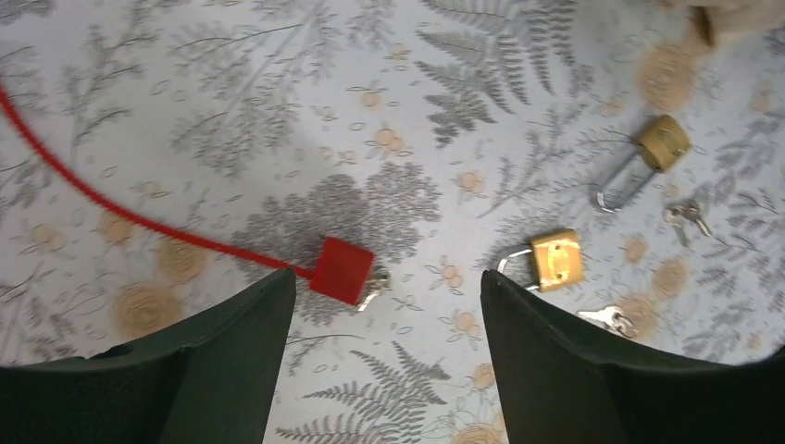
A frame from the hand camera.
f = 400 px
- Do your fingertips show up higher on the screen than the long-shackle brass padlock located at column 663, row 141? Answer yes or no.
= No.
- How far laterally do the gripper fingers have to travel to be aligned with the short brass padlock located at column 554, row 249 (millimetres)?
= right: 107
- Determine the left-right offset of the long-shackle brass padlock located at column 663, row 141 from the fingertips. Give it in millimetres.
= right: 180
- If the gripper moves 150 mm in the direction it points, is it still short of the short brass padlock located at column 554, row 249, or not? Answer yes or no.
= No.
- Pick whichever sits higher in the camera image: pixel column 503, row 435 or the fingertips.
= The fingertips.
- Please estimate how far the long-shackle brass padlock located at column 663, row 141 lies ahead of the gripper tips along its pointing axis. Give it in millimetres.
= 129
